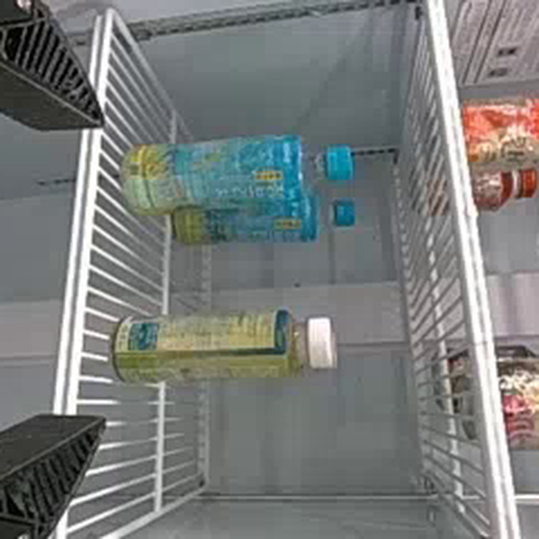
(1) Give me the signed offset of the bottle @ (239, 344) from the camera along each of the axes x right, y down, z forward, in inches.
Solution: (-1.4, 2.5, 15.7)
